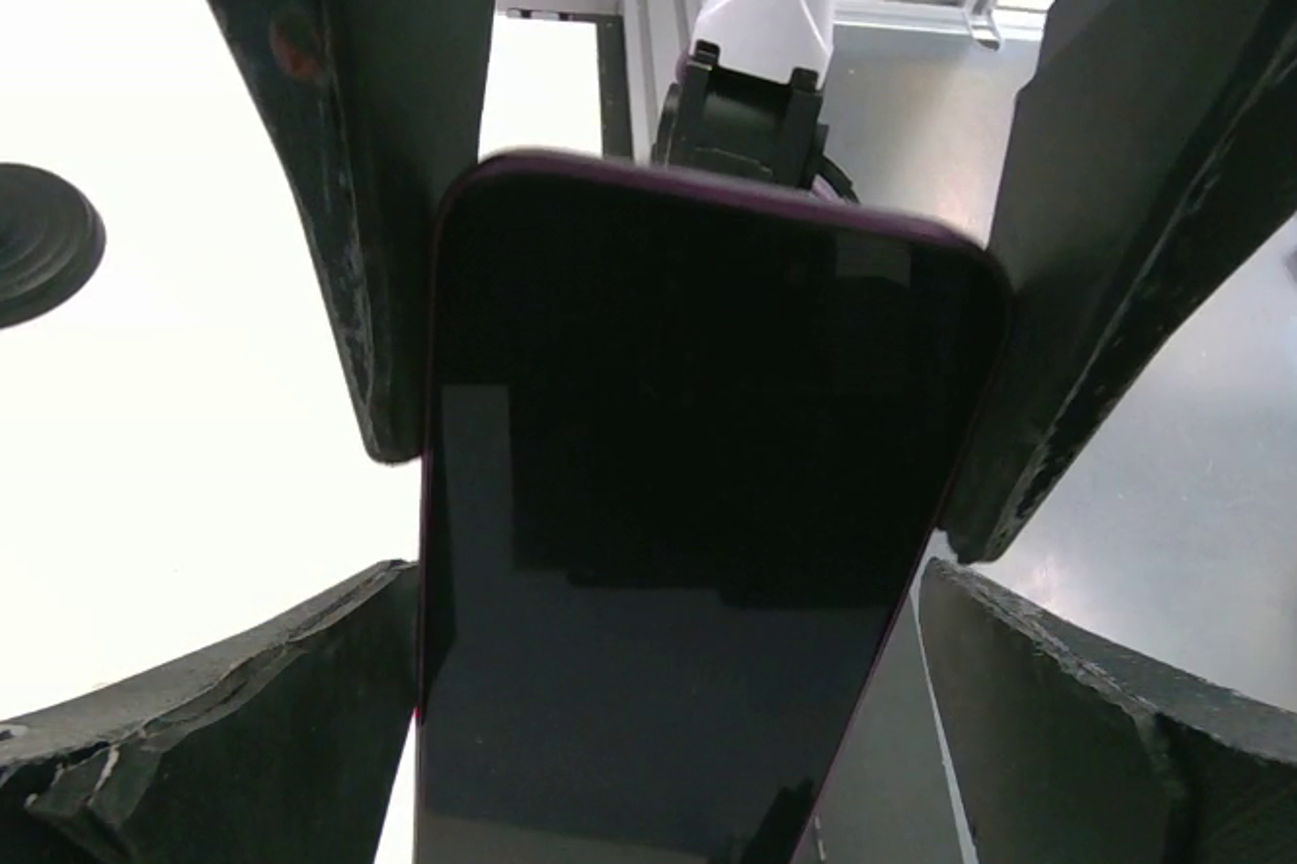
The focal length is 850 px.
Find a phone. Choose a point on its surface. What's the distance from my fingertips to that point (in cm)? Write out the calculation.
Where the fingertips would meet: pixel (671, 583), depth ≈ 14.9 cm
Phone: pixel (718, 342), depth ≈ 11.0 cm
Ahead = object depth - fingertip depth = 11.0 - 14.9 = -3.9 cm
Right of the fingertips ≈ 0.7 cm
Down from the fingertips ≈ -3.6 cm
Total distance = √(ahead² + right² + down²) = √((-3.9)² + 0.7² + (-3.6)²) = 5.4 cm
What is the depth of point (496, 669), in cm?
13.4
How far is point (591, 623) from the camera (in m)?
0.130
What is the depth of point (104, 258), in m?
0.476
